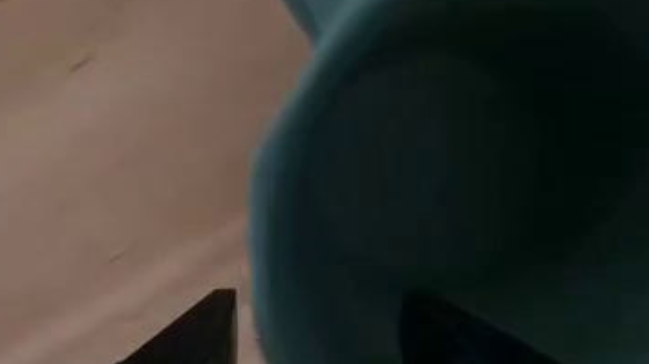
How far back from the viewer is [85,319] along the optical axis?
0.587 feet

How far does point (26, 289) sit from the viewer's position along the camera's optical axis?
17.7 centimetres

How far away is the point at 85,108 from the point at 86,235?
3.8 cm

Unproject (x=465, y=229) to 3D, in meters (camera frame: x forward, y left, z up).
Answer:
(0.170, -0.039, -0.014)

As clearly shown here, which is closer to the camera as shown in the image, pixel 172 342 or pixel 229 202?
pixel 172 342

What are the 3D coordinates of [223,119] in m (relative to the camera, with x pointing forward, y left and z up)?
(0.174, 0.030, 0.018)

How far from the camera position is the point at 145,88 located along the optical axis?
171mm

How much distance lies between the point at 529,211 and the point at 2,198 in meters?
0.154

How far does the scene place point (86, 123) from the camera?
0.563 feet

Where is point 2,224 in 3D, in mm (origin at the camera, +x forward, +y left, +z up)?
(174, 99, -13)

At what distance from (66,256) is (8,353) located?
0.039 meters

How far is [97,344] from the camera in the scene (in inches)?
7.10

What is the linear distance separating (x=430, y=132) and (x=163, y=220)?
0.082 meters

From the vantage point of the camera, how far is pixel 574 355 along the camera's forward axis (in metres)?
0.121

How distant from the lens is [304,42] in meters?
0.173

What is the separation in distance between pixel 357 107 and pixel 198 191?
54mm

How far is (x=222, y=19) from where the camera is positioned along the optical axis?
0.558ft

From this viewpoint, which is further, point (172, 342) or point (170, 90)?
point (170, 90)

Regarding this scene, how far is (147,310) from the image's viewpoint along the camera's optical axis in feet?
0.589

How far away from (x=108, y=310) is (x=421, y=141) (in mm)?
108

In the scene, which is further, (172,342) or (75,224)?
(75,224)
